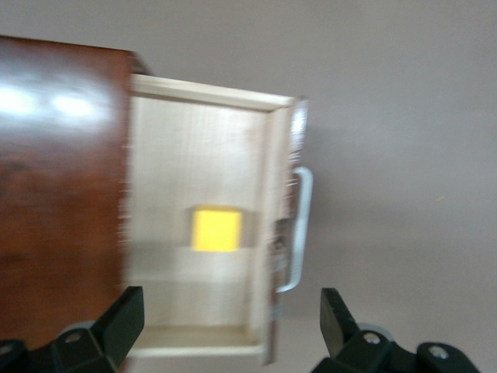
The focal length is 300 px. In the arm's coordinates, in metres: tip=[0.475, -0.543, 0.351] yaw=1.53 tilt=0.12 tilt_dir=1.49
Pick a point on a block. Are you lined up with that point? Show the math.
Block: at (216, 229)
Where the gripper would land: (222, 227)
Gap right in the picture: about -0.008 m
Gap up in the picture: about -0.002 m
Picture right, in the arm's axes = (cos(yaw), sin(yaw)) = (cos(1.53), sin(1.53)) = (0.041, 0.999)
Picture up, in the arm's axes = (-sin(yaw), cos(yaw)) = (-0.999, 0.041)
Move = gap right * picture right + gap up * picture up = -0.008 * (0.041, 0.999) + (-0.002) * (-0.999, 0.041) = (0.002, -0.008) m
Goal = tip + move = (0.475, -0.543) + (0.002, -0.008) = (0.477, -0.551) m
Length of the move = sqrt(0.002^2 + (-0.008)^2) = 0.008 m
Lined up (within 0.02 m)? 0.008 < 0.02, so yes
